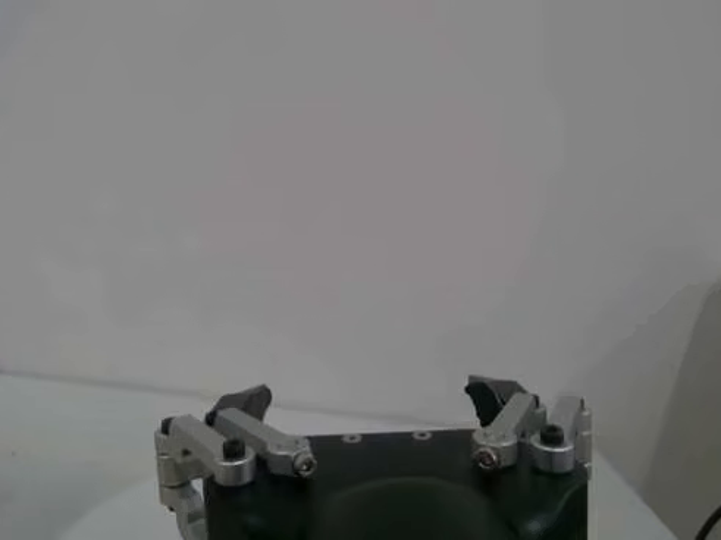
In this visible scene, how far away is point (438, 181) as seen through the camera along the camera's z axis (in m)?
0.535

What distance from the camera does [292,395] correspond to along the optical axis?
22.88 inches

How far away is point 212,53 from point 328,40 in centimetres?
12.5

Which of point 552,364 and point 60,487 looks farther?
point 552,364

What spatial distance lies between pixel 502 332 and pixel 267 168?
0.328 meters

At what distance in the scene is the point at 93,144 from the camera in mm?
532

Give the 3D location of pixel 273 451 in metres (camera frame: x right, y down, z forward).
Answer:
(-0.026, 0.055, 0.145)

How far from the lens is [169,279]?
556mm

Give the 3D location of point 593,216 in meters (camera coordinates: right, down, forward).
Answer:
(0.257, -0.059, 0.541)

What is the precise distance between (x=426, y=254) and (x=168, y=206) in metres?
0.298

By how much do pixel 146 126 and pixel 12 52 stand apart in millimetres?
165

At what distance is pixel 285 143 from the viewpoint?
1.740 feet

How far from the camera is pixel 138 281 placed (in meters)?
0.556

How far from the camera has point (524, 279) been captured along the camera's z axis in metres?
0.555

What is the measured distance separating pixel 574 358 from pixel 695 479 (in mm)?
227

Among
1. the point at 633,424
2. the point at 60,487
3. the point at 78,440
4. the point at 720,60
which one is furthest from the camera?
the point at 633,424

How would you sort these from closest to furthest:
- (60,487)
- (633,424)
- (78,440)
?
(60,487) < (78,440) < (633,424)

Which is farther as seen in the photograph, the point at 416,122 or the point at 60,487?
the point at 416,122

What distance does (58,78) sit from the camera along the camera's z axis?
1.710 ft

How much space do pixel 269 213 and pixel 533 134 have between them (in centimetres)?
30.0

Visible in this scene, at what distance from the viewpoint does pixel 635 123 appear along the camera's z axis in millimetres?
522

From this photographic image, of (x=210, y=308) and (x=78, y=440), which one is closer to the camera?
(x=78, y=440)

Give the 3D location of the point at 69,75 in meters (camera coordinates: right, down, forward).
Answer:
(-0.320, -0.214, 0.521)
